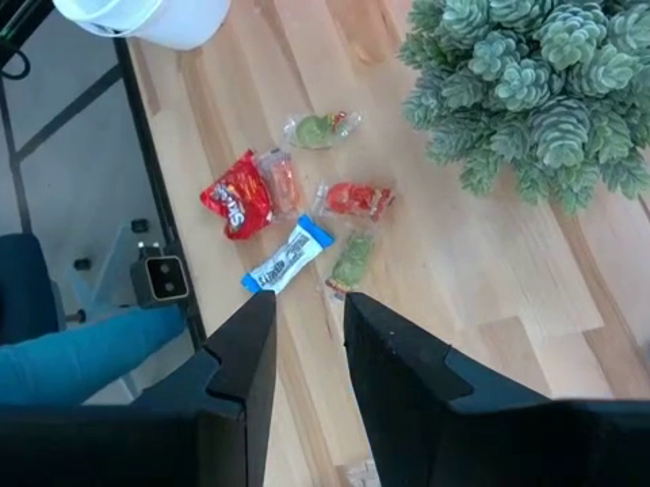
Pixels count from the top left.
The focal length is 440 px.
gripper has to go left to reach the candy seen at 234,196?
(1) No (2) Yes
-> 2
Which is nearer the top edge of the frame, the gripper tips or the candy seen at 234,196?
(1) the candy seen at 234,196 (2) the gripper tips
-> 1
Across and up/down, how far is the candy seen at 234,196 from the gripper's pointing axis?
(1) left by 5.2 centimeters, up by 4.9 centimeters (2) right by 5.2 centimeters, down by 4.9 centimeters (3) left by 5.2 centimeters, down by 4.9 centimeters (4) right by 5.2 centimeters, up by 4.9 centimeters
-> 3
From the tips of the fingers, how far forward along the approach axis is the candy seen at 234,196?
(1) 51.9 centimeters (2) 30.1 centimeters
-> 2
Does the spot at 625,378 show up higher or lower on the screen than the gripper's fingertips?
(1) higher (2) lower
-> 2
